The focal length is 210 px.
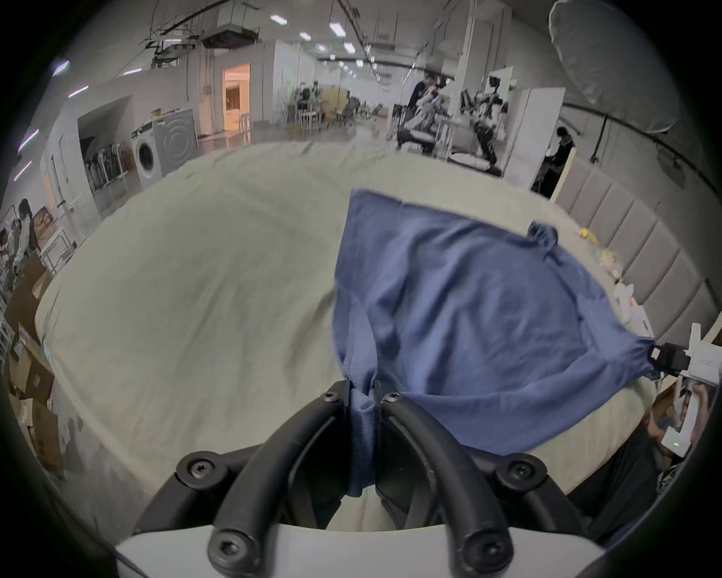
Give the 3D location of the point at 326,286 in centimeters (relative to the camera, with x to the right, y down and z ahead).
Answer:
(-3.9, -0.4, 23.6)

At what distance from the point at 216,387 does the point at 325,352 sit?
0.107 m

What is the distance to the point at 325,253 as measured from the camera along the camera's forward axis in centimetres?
27.1

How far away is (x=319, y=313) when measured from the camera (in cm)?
21.1

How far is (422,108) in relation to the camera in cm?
273.8

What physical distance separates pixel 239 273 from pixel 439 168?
774 millimetres

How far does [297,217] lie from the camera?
32.6cm

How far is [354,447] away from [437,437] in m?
0.042

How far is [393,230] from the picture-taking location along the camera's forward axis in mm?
316

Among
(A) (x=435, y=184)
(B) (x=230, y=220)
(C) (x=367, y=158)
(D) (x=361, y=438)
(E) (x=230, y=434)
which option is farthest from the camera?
(C) (x=367, y=158)

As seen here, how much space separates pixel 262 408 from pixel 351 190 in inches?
16.15

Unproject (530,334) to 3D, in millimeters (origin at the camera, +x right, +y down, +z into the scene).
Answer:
(218, 58, 218)

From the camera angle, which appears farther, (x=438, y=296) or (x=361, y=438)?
(x=438, y=296)

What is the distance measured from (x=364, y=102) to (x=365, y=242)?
22.983 feet

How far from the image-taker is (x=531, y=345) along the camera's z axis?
0.206 meters

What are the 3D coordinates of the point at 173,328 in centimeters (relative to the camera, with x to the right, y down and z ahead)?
(-20.5, 4.3, 17.3)

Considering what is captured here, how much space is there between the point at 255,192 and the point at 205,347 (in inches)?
13.62

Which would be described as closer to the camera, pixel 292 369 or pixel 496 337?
pixel 292 369

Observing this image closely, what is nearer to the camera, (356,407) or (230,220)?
(356,407)

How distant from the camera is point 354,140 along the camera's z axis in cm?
359.9

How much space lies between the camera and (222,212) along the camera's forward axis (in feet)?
1.080

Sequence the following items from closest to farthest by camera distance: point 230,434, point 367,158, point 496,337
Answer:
1. point 230,434
2. point 496,337
3. point 367,158

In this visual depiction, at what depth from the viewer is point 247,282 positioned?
8.94 inches
